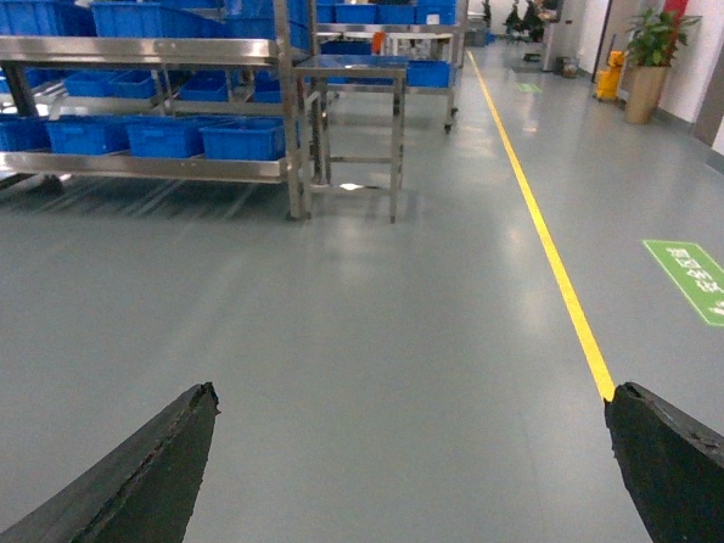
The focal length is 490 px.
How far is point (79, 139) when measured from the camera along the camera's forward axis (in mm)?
2562

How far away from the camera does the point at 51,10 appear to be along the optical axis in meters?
2.283

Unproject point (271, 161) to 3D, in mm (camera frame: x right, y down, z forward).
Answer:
(-443, -540, 2424)

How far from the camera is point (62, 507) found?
66 mm

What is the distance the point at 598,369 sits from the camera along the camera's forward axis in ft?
5.249

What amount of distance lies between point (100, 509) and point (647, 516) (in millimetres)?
90

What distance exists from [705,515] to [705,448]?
1.0 centimetres

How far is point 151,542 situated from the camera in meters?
0.075

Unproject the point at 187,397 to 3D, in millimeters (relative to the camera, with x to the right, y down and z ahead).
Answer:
(-33, 24, 92)

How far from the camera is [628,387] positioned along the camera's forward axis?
0.093m

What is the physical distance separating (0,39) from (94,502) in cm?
303.5

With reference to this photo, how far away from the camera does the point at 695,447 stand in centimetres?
7.7

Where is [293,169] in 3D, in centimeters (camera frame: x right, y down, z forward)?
(-35.2, -52.4, 254.8)

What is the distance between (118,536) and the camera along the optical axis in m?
0.066

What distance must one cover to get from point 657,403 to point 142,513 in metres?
0.089

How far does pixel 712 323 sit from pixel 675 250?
2.154 feet

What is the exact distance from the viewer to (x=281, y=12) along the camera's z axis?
2.201 m

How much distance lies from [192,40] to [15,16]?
89.5cm
